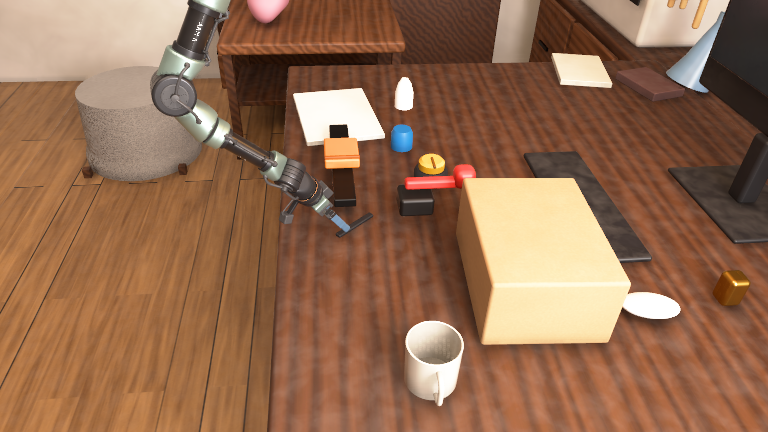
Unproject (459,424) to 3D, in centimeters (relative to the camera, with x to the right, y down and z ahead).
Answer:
(14.1, 39.0, 108.2)

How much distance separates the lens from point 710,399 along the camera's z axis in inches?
44.94

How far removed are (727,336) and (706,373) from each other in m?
0.136

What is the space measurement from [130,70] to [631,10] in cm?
258.5

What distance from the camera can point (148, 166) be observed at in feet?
9.770

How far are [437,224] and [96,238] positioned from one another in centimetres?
180.0

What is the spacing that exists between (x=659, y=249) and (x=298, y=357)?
966 mm

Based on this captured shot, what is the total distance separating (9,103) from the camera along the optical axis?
3636 millimetres

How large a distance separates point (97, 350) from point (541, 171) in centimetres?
169.5

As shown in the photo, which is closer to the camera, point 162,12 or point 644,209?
point 644,209

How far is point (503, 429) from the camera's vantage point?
1076 millimetres

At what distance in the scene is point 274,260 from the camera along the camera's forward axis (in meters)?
2.542

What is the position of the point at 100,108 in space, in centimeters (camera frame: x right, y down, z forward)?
(-136.8, -51.9, 279.3)

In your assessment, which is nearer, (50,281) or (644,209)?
(644,209)

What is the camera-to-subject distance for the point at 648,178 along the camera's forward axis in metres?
1.772

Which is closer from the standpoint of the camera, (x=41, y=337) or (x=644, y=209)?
(x=644, y=209)

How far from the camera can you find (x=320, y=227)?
1.537m

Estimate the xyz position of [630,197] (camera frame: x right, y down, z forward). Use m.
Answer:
(0.719, -0.054, 1.688)

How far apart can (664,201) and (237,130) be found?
2162 millimetres

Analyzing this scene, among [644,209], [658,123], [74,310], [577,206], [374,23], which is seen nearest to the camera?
[577,206]

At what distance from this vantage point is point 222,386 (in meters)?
2.017

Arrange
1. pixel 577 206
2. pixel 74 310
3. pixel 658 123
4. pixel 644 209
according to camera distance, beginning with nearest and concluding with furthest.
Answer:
pixel 577 206 < pixel 644 209 < pixel 658 123 < pixel 74 310

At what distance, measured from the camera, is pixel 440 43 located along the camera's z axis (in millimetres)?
3744
